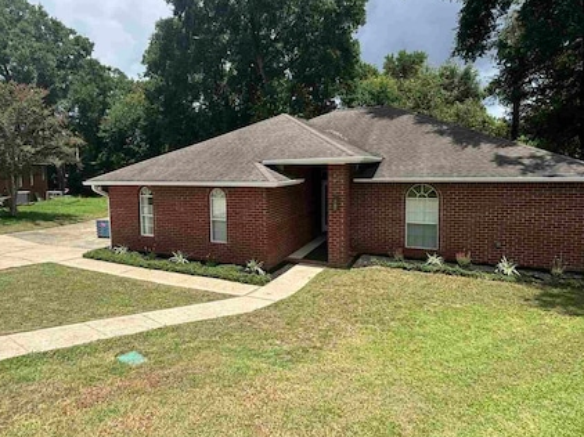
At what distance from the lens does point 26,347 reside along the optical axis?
581 cm

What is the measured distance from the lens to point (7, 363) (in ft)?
17.4

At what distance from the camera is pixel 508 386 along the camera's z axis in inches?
190

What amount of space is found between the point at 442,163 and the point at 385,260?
3187 mm

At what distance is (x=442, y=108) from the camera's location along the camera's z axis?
30362mm

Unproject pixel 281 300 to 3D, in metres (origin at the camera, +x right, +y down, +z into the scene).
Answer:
(-0.24, 1.67, 8.26)

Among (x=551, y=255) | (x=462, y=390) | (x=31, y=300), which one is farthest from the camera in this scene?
(x=551, y=255)

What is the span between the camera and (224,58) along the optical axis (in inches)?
1133

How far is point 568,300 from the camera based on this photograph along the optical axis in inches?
327

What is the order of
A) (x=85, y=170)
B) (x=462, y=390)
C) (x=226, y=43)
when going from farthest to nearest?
(x=85, y=170) > (x=226, y=43) > (x=462, y=390)

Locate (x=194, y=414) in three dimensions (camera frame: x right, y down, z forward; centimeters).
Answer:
(-103, 202, 418)

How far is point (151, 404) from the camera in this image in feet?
14.2

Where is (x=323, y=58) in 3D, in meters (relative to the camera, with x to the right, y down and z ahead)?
(2.15, -11.33, 26.99)

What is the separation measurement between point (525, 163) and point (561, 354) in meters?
6.39

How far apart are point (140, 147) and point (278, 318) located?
31.9m

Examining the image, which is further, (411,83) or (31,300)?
(411,83)

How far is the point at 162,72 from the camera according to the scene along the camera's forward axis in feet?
94.9

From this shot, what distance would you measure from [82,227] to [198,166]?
10.9 metres

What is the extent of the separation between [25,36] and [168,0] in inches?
782

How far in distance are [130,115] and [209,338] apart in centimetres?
3216

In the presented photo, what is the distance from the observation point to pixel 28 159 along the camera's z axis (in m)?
20.7

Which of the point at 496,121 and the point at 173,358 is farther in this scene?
the point at 496,121

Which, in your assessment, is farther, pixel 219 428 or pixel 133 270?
pixel 133 270
